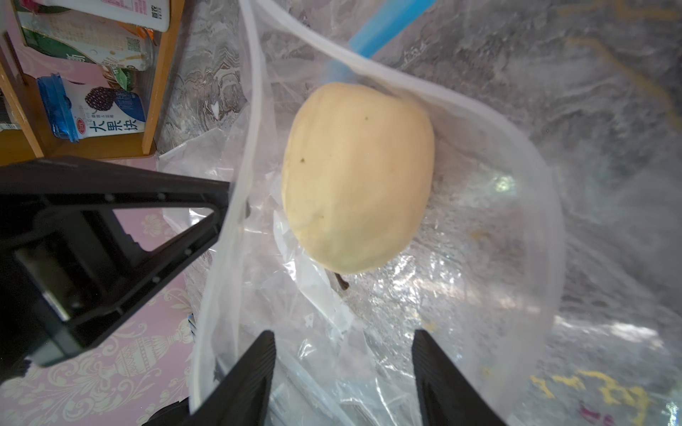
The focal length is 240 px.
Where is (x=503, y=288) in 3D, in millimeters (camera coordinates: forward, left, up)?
(114, -78, -35)

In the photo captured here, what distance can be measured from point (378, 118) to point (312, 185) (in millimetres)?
35

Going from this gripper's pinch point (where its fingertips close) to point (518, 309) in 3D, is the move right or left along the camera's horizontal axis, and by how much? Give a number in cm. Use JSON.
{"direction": "right", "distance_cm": 8.2}

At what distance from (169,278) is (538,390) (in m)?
0.179

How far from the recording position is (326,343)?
22.4cm

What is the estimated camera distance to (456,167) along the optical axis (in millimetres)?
117

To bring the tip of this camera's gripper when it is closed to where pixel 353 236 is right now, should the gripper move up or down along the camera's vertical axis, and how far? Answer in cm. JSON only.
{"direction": "up", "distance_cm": 4.0}

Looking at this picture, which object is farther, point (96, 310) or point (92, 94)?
point (92, 94)

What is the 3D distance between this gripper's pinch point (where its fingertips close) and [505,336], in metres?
0.084

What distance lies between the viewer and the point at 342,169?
8.9 cm

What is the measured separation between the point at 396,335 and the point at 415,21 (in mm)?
173

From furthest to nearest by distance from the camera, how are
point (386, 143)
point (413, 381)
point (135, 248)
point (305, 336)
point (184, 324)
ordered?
point (184, 324), point (305, 336), point (413, 381), point (135, 248), point (386, 143)

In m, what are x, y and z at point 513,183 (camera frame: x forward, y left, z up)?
(0.103, -0.074, 0.010)

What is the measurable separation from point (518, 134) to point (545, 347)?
0.089 meters

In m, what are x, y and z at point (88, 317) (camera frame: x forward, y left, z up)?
(0.091, 0.096, -0.039)

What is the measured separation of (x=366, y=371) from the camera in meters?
0.194

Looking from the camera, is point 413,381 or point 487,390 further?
point 413,381

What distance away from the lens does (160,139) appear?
46.8cm

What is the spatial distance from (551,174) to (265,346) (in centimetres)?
12.5

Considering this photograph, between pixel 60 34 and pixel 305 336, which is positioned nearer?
pixel 305 336

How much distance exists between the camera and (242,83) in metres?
0.231

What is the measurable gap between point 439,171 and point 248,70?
7.70 inches

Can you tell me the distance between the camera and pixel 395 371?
0.565ft

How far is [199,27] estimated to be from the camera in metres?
0.268

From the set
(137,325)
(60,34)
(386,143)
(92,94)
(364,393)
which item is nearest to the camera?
(386,143)

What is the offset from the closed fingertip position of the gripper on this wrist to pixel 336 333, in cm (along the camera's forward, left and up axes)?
(11.6, 0.5, -5.2)

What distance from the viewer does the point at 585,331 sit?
0.318ft
